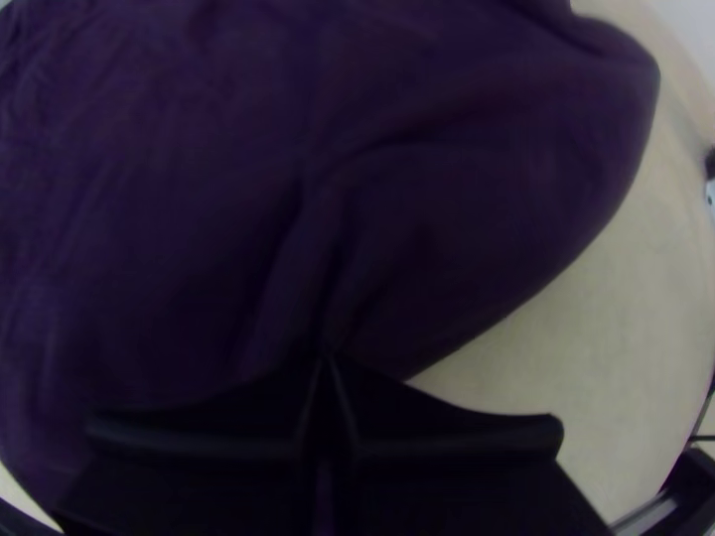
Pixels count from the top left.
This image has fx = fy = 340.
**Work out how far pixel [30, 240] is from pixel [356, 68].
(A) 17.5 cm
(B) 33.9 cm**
(A)

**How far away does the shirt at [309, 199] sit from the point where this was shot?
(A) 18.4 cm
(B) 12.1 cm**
(B)

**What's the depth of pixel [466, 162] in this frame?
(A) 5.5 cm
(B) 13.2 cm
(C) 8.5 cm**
(B)

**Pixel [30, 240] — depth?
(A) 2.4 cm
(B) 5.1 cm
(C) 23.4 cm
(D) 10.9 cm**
(D)

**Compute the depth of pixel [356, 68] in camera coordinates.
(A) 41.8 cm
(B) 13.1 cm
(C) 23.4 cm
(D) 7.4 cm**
(B)

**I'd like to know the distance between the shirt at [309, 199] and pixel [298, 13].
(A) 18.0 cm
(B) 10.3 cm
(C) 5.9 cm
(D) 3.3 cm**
(B)

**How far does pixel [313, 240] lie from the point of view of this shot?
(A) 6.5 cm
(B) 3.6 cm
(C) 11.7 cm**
(C)

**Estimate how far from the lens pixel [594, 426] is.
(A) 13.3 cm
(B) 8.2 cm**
(A)

